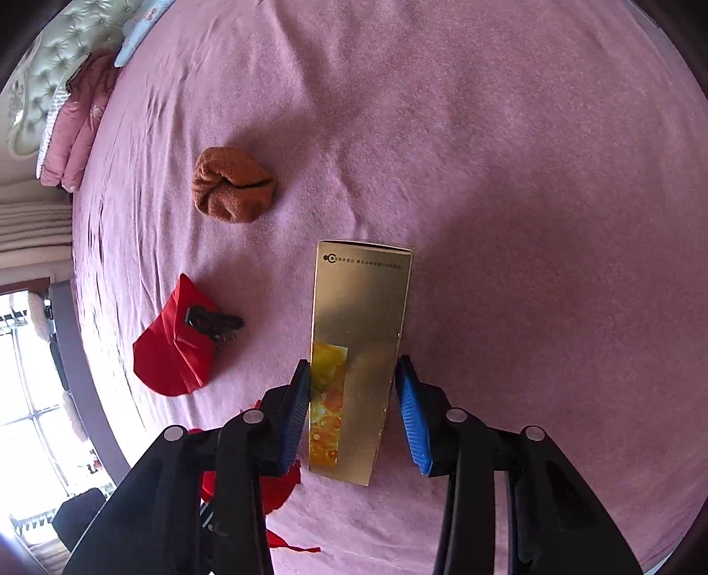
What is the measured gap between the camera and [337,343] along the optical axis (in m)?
0.104

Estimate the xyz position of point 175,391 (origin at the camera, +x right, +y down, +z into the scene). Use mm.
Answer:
(-211, 113, 260)

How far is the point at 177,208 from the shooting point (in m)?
0.230

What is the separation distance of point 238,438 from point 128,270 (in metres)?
0.424

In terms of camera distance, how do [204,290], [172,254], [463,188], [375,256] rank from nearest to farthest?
1. [375,256]
2. [463,188]
3. [204,290]
4. [172,254]

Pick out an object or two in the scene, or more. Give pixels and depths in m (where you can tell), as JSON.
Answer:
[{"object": "gold carton", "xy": [354, 354], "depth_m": 0.103}, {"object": "tufted headboard", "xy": [58, 66]}, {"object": "window", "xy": [26, 376]}, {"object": "pink bedspread", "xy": [531, 176], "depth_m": 0.102}]

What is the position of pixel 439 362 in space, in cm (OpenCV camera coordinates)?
(4.6, 3.4, 13.5)

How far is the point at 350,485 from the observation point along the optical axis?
0.174 meters

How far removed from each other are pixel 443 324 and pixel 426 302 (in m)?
0.014

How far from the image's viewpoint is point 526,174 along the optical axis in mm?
103

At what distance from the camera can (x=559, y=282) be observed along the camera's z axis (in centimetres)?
10.4

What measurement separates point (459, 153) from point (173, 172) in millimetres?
279

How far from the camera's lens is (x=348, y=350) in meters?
0.103

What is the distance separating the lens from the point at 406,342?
142mm

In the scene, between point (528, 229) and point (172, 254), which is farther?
point (172, 254)

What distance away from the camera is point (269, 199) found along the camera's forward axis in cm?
16.7

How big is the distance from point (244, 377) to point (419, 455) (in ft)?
0.584
